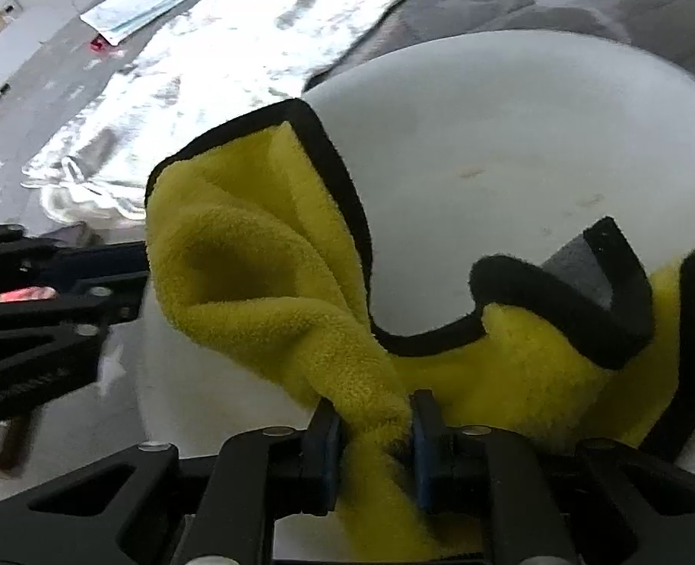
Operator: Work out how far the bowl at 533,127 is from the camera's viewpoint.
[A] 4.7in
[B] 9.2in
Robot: [B] 9.2in
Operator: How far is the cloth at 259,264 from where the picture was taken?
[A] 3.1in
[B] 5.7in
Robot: [B] 5.7in
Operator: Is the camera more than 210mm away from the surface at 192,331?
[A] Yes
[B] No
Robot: [B] No
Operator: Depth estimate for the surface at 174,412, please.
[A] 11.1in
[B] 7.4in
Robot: [B] 7.4in
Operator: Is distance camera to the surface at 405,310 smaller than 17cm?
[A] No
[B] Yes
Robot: [A] No
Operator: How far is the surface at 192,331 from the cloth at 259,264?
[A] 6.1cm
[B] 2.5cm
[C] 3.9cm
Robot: [B] 2.5cm
